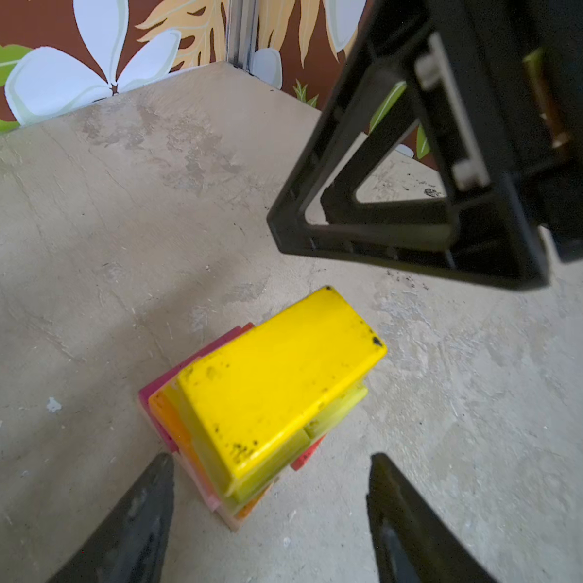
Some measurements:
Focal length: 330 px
**Across and up/down, how far is the yellow block at pixel (249,395) from where the TCP is pointing?**
5mm left, 26mm up

